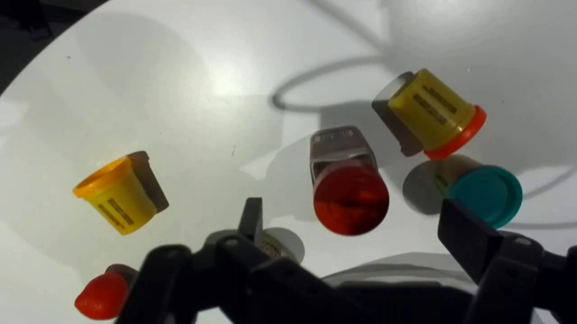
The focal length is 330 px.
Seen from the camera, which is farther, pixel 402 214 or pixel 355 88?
pixel 402 214

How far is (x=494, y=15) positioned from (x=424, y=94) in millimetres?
84

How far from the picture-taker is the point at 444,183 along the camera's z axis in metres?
0.27

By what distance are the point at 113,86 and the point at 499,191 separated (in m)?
0.32

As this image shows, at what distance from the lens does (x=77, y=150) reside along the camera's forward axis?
0.31 meters

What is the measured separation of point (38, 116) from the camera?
0.30 meters

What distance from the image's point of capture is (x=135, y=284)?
3.70 inches

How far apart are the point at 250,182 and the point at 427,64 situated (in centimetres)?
18.3

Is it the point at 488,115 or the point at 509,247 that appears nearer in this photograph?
the point at 509,247

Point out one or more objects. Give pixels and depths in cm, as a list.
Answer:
- orange-lidded yellow tub (428, 110): 23.6 cm
- teal-lidded cup (489, 195): 24.9 cm

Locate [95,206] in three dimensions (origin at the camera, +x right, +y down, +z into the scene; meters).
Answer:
(-0.166, 0.036, 0.283)

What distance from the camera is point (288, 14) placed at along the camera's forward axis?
25.7 centimetres

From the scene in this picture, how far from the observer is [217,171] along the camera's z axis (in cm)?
30.9

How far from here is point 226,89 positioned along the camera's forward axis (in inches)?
11.07

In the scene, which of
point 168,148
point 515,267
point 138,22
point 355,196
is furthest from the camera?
point 168,148

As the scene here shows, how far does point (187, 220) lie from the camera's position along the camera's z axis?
1.082 ft

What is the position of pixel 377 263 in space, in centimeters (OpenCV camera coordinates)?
(8.8, 10.0, 33.2)

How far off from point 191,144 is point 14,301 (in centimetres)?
29.9
